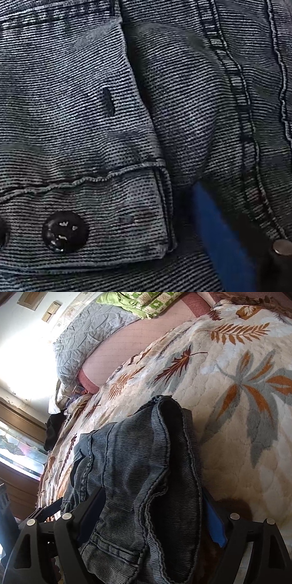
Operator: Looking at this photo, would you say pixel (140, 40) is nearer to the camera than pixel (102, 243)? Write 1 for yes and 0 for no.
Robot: 0
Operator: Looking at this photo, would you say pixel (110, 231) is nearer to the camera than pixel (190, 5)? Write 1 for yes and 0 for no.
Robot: 1
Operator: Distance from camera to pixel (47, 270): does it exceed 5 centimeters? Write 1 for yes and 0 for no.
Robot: 1
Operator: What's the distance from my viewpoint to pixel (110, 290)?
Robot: 9.2 centimeters, roughly.
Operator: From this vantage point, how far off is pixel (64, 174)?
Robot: Its depth is about 10.7 centimeters.
